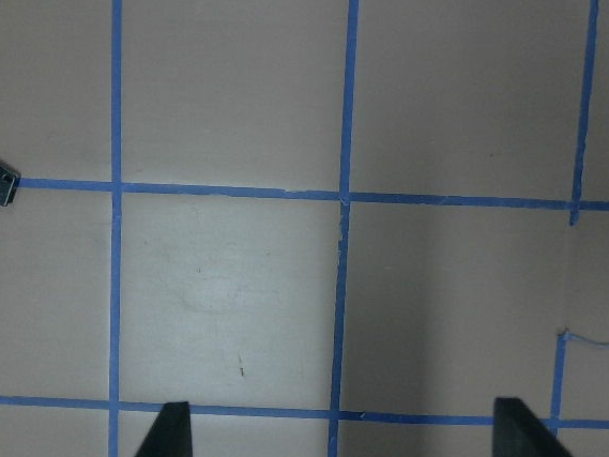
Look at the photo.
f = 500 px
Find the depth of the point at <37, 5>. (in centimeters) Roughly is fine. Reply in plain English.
The distance between the lens and the point at <37, 5> is 50 centimeters.

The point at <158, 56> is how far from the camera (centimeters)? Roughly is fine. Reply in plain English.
From where the picture was taken, the point at <158, 56> is about 51 centimeters away.

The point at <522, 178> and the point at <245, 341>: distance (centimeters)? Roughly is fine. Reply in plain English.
As the crow flies, the point at <522, 178> to the point at <245, 341> is 34 centimeters.

